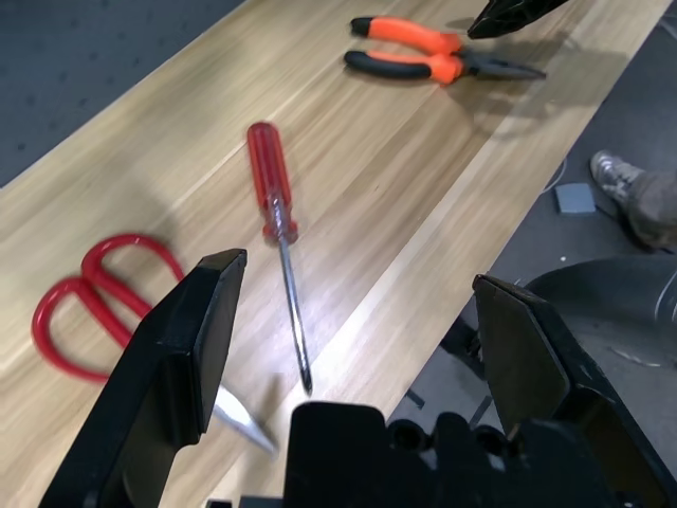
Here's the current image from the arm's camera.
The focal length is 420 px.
Prompt: Which one's further back, the surface at [270, 257] or the surface at [179, 28]? Answer in JSON.
Response: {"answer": "surface at [179, 28]"}

Prompt: Which has the larger distance to the camera, the surface at [143, 105] or the surface at [79, 273]? Answer in JSON.
Response: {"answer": "surface at [143, 105]"}

Prompt: depth from camera for the surface at [633, 64]
[centimeters] Answer in JSON.
Response: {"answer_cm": 105.7}

Prompt: Compute the depth of the surface at [102, 114] in camera coordinates. [centimeters] Answer in JSON.
Response: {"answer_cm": 30.4}

